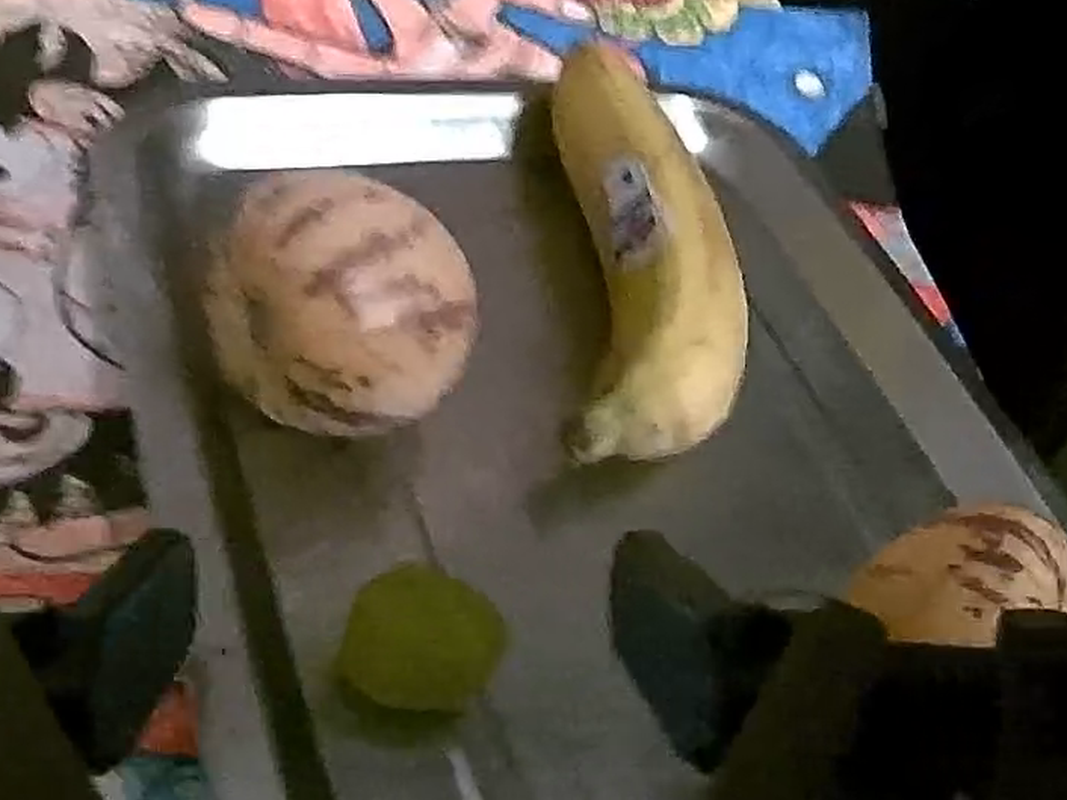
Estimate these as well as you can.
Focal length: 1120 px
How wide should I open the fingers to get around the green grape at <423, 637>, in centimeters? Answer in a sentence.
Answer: The true width of the green grape at <423, 637> is 2.6 centimeters.
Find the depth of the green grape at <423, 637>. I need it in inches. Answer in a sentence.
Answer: Seen from the camera, the green grape at <423, 637> lies at a depth of 7.1 inches.
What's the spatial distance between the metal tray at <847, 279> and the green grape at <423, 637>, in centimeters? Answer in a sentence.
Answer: Measured point to point, the metal tray at <847, 279> and the green grape at <423, 637> are 17.5 centimeters apart.
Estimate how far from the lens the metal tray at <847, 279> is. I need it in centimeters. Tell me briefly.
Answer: The depth of the metal tray at <847, 279> is 29.4 centimeters.
